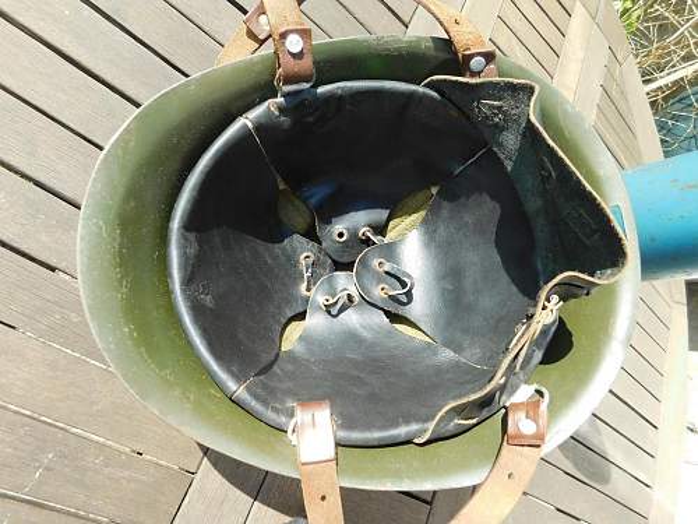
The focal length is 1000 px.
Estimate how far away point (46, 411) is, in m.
0.540
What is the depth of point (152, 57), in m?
0.602
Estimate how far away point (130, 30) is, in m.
0.595
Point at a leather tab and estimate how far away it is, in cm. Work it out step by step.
Pixel: (295, 60)
Endpoints: (292, 90), (295, 27)
Size in pixels = sqrt((295 - 292)^2 + (90 - 27)^2) = 63 px
True size ≈ 2.9 cm
Depth = focal length * true size / size in pixels = 1000 * 2.9 / 63 = 46.0 cm
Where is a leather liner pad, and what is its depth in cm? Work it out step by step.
Pixel: (235, 262)
Endpoints: (229, 127), (240, 384)
Size in pixels = sqrt((240 - 229)^2 + (384 - 127)^2) = 257 px
True size ≈ 13.2 cm
Depth = focal length * true size / size in pixels = 1000 * 13.2 / 257 = 51.4 cm
